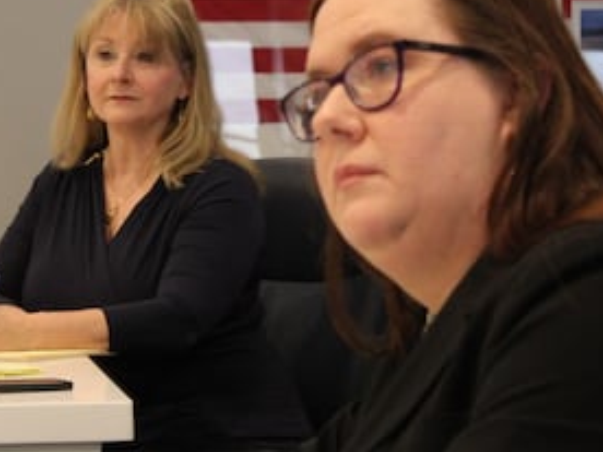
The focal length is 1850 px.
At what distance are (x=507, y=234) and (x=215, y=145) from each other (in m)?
2.14

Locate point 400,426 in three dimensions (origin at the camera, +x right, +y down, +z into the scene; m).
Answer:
(0.08, 0.17, 1.53)

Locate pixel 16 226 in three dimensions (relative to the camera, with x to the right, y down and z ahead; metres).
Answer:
(-0.57, 0.00, 3.67)

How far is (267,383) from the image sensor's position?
3.40 m

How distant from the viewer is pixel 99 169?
3.65 m

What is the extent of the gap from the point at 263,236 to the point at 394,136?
1.98m

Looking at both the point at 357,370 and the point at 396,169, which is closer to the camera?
the point at 396,169

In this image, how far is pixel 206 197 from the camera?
135 inches

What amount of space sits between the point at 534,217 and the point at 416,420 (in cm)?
19

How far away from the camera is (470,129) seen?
1.50 m

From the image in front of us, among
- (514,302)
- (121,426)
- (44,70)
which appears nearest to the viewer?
(514,302)

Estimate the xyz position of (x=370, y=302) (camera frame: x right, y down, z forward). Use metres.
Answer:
(0.12, 0.13, 3.25)

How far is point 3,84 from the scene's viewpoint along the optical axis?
5231mm

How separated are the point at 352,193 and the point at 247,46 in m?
3.90

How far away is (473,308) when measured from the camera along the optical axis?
4.75 feet

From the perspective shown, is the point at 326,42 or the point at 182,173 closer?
the point at 326,42

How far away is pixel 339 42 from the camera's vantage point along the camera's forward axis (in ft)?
5.13

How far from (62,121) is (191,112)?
0.96 ft

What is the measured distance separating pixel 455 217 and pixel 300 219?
78.9 inches

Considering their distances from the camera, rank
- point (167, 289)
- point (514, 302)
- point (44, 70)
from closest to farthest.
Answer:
point (514, 302), point (167, 289), point (44, 70)

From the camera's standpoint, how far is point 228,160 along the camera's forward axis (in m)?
3.52

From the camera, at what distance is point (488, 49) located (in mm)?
1510

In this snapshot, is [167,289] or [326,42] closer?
[326,42]
